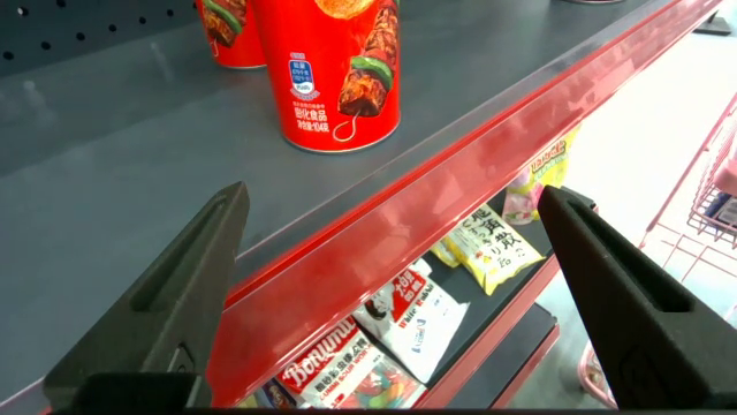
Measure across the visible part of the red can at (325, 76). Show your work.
Actual size ~ 6.2 cm
Edges: (270, 76), (399, 76)
Size in pixels = 399 - 270 = 129 px
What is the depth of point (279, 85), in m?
0.180
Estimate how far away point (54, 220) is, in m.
0.172
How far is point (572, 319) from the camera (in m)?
1.102
